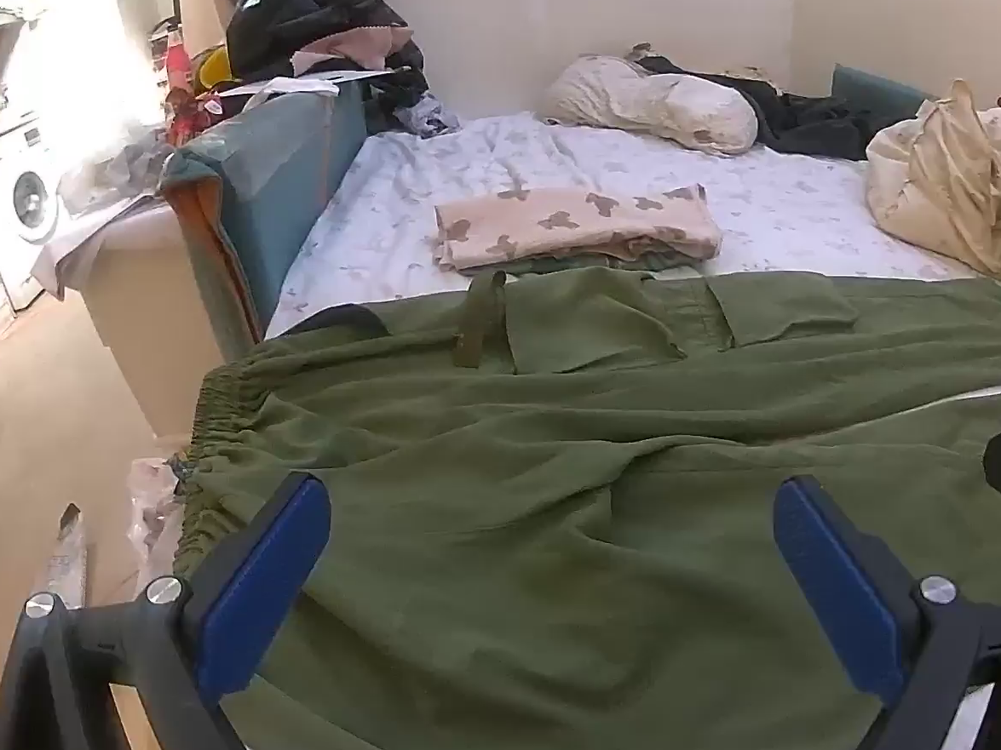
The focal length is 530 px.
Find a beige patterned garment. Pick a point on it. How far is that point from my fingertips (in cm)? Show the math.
Where the fingertips would meet: at (548, 464), depth ≈ 13.1 cm
Beige patterned garment: at (511, 225), depth ≈ 60.3 cm
Ahead = object depth − fingertip depth = 60.3 − 13.1 = 47.2 cm
Right of the fingertips ≈ -4.4 cm
Down from the fingertips ≈ -15.5 cm
Distance = √(ahead² + right² + down²) = √(47.2² + (-4.4)² + (-15.5)²) = 49.9 cm
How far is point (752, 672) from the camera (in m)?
0.220
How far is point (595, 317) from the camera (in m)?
0.500
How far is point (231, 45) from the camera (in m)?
0.779
